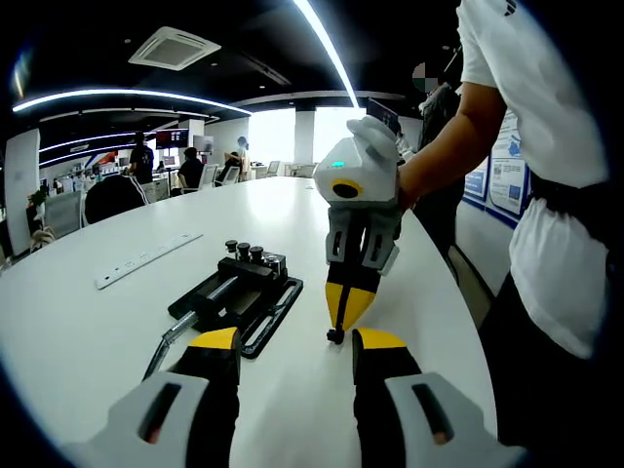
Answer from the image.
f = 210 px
- Which of the spot at (x=195, y=311) and the spot at (x=210, y=133) is at the front, depth-wise?
- the spot at (x=195, y=311)
- depth from camera for the stopper at (x=333, y=336)
I need it in cm.
- 19.6cm
- Length of the straight line joining the spot at (x=448, y=366) and the spot at (x=210, y=133), in cm?
- 761.6cm
- What's the range from the camera to the spot at (x=460, y=161), in cm?
- 21.2cm
- What's the camera's distance to the spot at (x=209, y=78), in cm?
- 311.9cm
- Where along the depth axis is the spot at (x=239, y=217), counting from the camera, in cm?
- 61.8cm
- depth of the spot at (x=257, y=158) relative to the spot at (x=448, y=366), how much more
I need it in cm.
- 555.1cm
